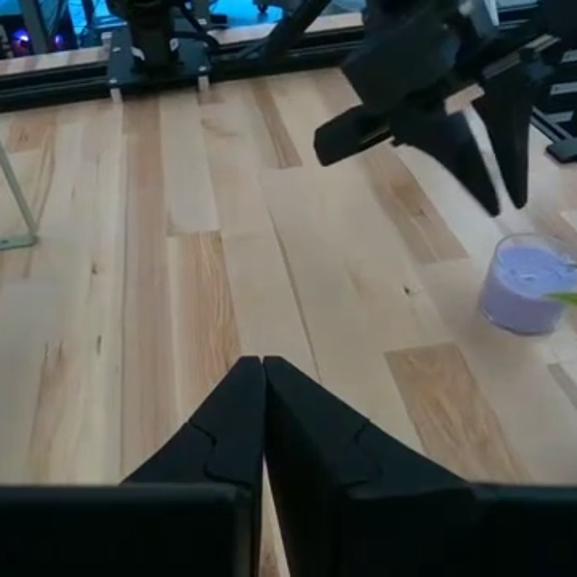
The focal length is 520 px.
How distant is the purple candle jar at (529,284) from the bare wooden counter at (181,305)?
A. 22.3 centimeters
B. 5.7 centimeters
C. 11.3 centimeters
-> A. 22.3 centimeters
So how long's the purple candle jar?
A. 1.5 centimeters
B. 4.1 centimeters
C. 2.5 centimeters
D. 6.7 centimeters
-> D. 6.7 centimeters
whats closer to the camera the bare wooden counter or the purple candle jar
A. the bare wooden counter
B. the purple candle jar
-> B. the purple candle jar
